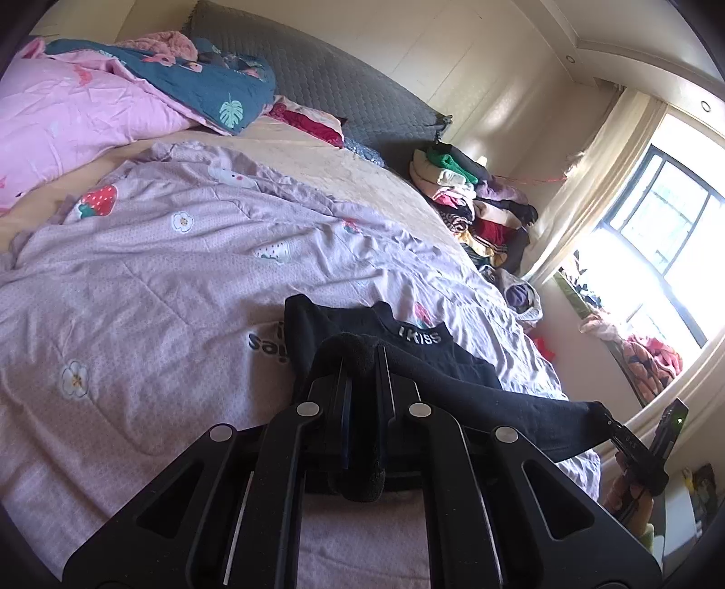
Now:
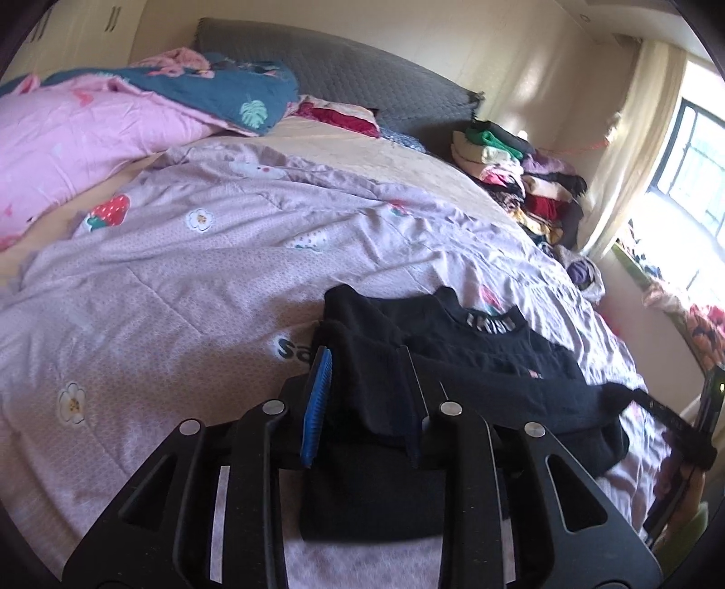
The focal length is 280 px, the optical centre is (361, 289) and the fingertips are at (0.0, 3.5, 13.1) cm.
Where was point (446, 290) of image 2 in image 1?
[382, 304]
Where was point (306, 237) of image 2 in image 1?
[270, 248]
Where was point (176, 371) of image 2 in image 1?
[167, 354]
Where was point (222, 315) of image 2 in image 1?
[203, 310]
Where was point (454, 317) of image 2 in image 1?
[387, 328]
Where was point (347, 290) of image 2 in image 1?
[304, 298]
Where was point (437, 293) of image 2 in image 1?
[374, 306]
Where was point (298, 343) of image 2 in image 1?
[263, 338]
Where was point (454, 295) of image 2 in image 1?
[389, 309]
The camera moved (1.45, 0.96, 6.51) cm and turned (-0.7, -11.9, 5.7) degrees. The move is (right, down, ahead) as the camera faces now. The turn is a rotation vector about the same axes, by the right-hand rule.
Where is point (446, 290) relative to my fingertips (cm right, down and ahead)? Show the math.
Same point in image 1: (382, 304)
Lens distortion: small
Corrected for the turn = (382, 304) rotated by (0.7, 11.9, -5.7) degrees = (443, 296)
Shift in y = 296 − 290 = 6 px, too small to triangulate
Estimated depth ≈ 32.8 cm
Right of the camera ≈ 10.2 cm
Down from the camera ≈ 0.1 cm
Offset = (right, down, depth) − fingertips = (10.2, 0.1, 32.8) − (0.0, 3.5, 13.1) = (10.2, -3.4, 19.7) cm
If I closed now, would that point be between the fingertips? no
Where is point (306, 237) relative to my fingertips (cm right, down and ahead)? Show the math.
Same point in image 1: (270, 248)
Lens distortion: too large to triangulate
Estimated depth ≈ 34.3 cm
Right of the camera ≈ -7.0 cm
Down from the camera ≈ -6.5 cm
Offset = (right, down, depth) − fingertips = (-7.0, -6.5, 34.3) − (0.0, 3.5, 13.1) = (-7.0, -10.0, 21.2) cm
If I closed now, would that point be between the fingertips? no
